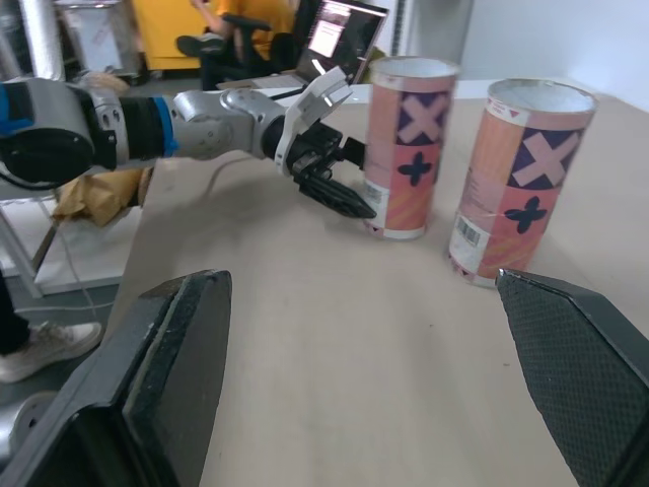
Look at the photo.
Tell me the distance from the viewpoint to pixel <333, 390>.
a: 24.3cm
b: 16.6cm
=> a
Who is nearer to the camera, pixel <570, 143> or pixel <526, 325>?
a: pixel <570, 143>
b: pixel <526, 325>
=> b
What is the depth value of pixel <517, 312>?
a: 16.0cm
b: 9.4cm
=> b
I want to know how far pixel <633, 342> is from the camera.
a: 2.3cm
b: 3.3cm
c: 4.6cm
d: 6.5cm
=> d
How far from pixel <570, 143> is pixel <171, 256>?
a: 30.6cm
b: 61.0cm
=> a
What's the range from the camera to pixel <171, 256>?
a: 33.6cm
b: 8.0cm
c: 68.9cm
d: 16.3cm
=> a
